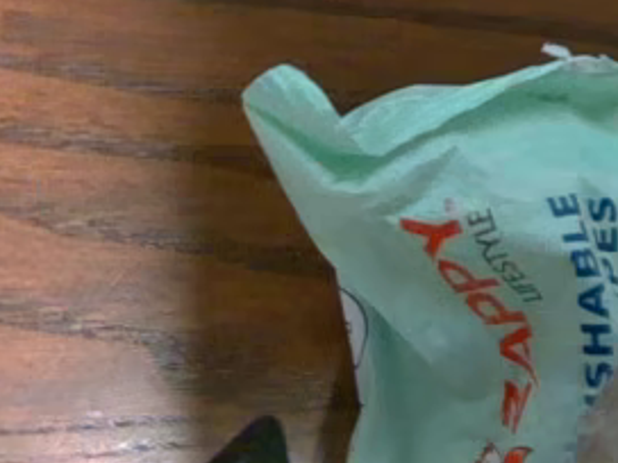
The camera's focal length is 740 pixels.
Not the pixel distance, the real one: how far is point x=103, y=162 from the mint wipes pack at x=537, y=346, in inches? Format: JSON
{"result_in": 2.7}
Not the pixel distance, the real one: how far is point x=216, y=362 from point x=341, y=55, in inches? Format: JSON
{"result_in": 2.0}
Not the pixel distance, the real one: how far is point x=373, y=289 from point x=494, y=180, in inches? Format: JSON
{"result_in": 0.9}
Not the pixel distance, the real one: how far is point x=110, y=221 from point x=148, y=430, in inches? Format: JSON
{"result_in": 1.3}
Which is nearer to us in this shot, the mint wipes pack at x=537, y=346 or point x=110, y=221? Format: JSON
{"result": "mint wipes pack at x=537, y=346"}
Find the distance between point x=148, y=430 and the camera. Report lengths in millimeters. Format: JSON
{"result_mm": 119}
